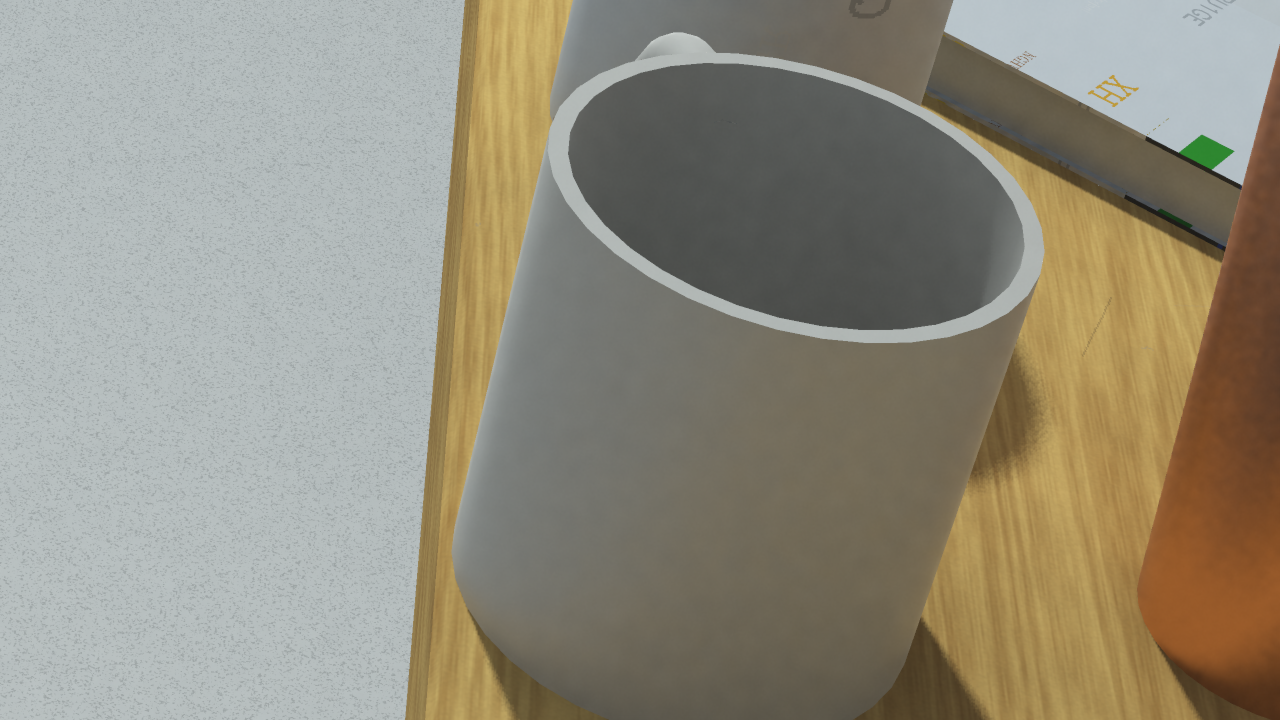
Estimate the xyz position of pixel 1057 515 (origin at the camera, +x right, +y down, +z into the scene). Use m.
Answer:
(0.071, 0.026, 0.571)

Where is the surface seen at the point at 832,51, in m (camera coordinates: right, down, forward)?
(0.034, -0.054, 0.588)

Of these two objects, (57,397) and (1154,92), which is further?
(57,397)

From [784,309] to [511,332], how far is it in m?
0.062

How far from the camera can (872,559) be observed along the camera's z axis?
0.491 metres

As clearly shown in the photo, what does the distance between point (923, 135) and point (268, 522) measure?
1.400 meters

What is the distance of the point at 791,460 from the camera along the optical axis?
473 mm

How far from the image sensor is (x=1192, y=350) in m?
0.622

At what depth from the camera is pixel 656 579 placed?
0.487 metres

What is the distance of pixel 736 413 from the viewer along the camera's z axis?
469 millimetres

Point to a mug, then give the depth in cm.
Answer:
(721, 431), 47.1 cm

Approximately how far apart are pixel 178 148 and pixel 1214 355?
1.703 m

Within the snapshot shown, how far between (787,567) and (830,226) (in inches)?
2.76

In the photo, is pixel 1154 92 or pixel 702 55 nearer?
pixel 702 55

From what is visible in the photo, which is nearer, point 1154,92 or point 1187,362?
point 1187,362

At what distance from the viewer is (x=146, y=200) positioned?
2.119 metres

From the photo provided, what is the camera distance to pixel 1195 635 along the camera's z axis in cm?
53.9

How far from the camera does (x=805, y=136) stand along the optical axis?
525mm
